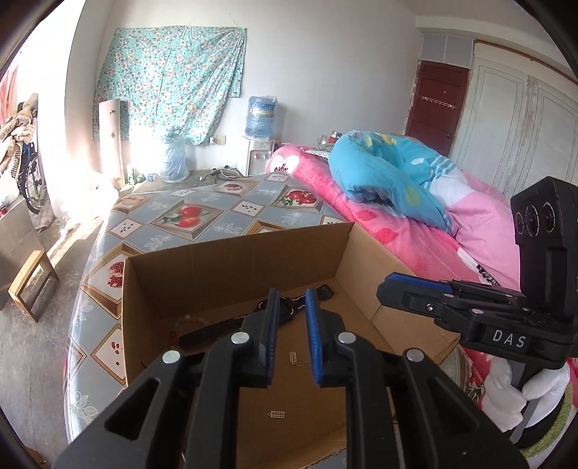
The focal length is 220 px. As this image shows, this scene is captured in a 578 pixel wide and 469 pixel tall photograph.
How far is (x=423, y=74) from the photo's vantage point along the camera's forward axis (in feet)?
6.371

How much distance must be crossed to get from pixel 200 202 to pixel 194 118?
5.249 ft

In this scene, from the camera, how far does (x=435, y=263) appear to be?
0.399 m

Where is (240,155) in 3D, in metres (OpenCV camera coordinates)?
(-0.463, -0.834, 1.958)

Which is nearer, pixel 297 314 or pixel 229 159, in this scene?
pixel 297 314

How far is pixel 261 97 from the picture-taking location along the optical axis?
160.7 centimetres

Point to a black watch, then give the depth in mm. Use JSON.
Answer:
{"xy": [216, 330], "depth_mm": 246}

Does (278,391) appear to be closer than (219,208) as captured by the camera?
Yes

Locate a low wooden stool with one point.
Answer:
(32,285)

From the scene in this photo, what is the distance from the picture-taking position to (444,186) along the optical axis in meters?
0.536

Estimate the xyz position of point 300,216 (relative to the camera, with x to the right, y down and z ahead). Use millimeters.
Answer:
(27, -64, 522)

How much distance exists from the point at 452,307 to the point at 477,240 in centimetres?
47.9

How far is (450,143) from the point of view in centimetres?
197.0

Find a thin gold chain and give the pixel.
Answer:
(294, 359)

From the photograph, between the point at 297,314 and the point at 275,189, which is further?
the point at 275,189

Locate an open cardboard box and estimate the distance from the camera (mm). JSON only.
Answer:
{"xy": [234, 245], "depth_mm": 244}

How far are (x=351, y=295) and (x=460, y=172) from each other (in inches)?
27.00

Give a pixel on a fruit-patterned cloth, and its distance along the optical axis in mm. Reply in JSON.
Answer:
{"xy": [180, 217], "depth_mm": 450}

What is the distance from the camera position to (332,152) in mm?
595

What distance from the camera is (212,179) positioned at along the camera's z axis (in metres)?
1.820

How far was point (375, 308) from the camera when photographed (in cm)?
29.4

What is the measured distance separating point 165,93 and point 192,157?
68.1 cm

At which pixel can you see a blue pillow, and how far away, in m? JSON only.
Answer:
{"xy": [389, 173], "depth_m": 0.494}
